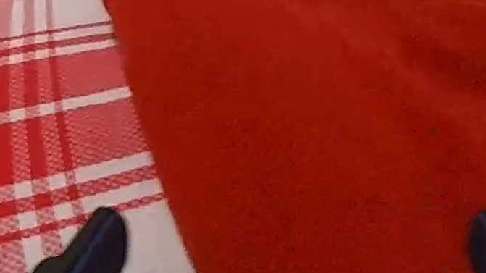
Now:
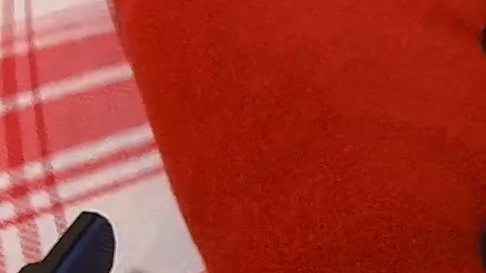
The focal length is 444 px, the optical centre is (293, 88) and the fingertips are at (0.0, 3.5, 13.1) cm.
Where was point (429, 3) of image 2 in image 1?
[441, 44]
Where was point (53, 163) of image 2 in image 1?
[76, 175]
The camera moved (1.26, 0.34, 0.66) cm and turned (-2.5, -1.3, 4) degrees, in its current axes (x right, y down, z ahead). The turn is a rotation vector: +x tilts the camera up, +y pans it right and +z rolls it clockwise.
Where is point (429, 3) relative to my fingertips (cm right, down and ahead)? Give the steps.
Same point in image 1: (441, 44)
Lens distortion: small
Corrected for the turn = (441, 44) rotated by (2.5, 1.3, -4) degrees = (449, 13)
Parallax in x = 449 − 429 = 20 px
Pixels from centre = 449 − 293 = 156 px
Depth = (focal length × move right − pixels from centre × move ahead) ÷ parallax = (444 × 1.26 − 156 × 0.66) ÷ 20 = (559.44 − 102.96) ÷ 20 = 456.48 ÷ 20 = 22.8 cm
Right of the camera ≈ 7.3 cm
Down from the camera ≈ -4.5 cm
Offset = (right, down, depth) − fingertips = (7.3, -4.5, 22.8) − (0.0, 3.5, 13.1) = (7.3, -8.0, 9.7) cm
Would the fingertips close on that exact spot? no
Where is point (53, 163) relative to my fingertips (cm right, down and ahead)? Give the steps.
Same point in image 1: (76, 175)
Lens distortion: too large to triangulate
Depth by eye ≈ 13.7 cm
Right of the camera ≈ -8.3 cm
Down from the camera ≈ 2.6 cm
Offset = (right, down, depth) − fingertips = (-8.3, 2.6, 13.7) − (0.0, 3.5, 13.1) = (-8.3, -0.9, 0.6) cm
Would the fingertips close on that exact spot? no
